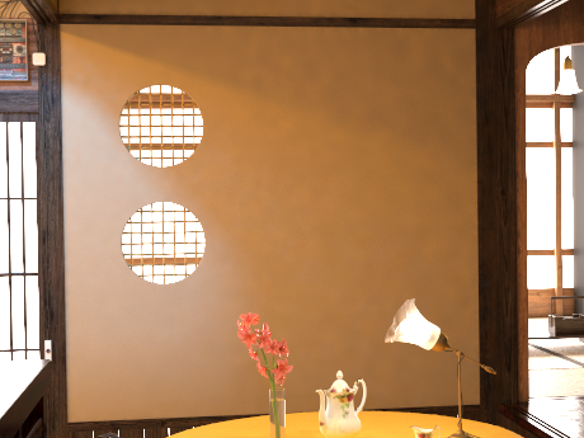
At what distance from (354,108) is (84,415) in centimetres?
209

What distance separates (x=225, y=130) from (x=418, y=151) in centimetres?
102

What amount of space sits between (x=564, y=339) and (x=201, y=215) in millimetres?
3954

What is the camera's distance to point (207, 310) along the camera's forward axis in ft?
19.1

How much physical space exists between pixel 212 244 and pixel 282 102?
0.82 m

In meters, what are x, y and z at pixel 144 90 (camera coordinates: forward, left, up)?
(16.68, 2.16, 1.88)

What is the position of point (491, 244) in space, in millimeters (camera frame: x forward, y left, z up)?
(5947, -1066, -135)

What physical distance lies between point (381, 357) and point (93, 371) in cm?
148

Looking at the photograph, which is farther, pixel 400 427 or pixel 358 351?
pixel 358 351

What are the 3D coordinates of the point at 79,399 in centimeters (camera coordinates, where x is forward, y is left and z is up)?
(575, 107, -91)

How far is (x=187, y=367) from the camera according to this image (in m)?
5.80

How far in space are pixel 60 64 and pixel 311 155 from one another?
134cm

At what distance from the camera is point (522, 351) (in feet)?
19.6

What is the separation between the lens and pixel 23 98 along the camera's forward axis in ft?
18.7

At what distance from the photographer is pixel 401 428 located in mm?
4108

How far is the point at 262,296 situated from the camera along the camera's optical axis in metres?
5.84

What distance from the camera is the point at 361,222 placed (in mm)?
5884

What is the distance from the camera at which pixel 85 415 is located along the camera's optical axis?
5.75 meters

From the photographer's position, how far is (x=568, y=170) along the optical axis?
579 inches

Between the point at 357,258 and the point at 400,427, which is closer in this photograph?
the point at 400,427

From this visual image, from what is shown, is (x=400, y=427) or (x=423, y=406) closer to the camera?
(x=400, y=427)
